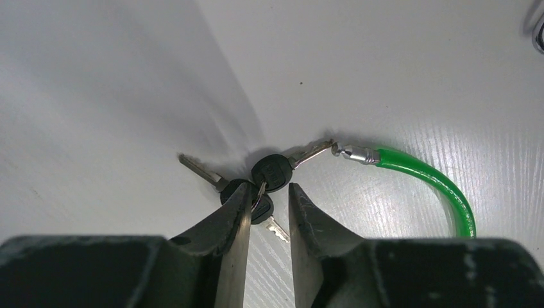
The point at (496,271) is how far from the point at (104,94)?
1) 149 mm
2) 77 mm
1) 149 mm

From the camera, how far is the point at (61,70)?
1) 170 mm
2) 339 mm
3) 240 mm
4) 120 mm
4) 120 mm

Quick one: depth of the point at (405,35)?
1) 388 mm
2) 99 mm
3) 156 mm
4) 246 mm
3) 156 mm

Does the point at (110,103) or the point at (496,271) sit farther from the camera?
1) the point at (496,271)
2) the point at (110,103)
2) the point at (110,103)

I want to know how far the point at (187,72) is from the camera.
1) 134 mm
2) 88 mm
1) 134 mm

